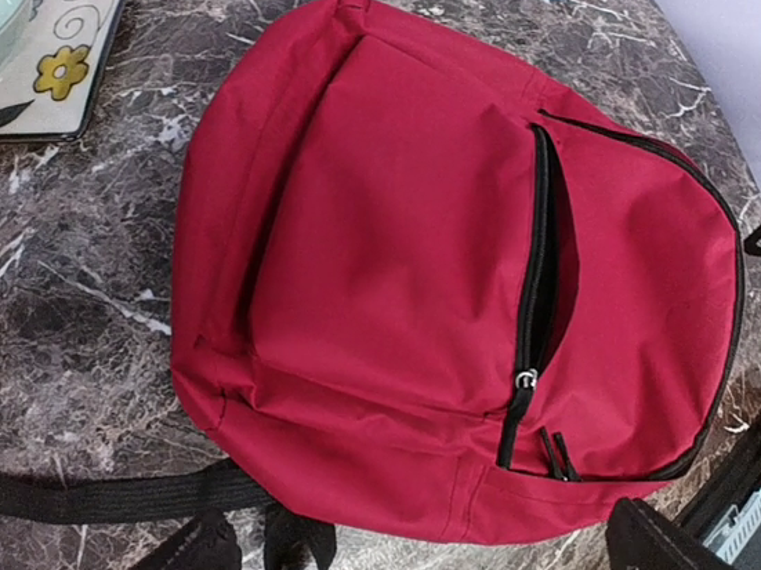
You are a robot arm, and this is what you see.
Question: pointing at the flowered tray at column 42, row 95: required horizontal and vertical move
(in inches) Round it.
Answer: left 10, up 4

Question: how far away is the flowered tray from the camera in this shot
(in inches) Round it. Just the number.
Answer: 9

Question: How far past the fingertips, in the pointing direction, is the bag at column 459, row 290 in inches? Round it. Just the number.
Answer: 7

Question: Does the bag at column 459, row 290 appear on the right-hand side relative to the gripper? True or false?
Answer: True.

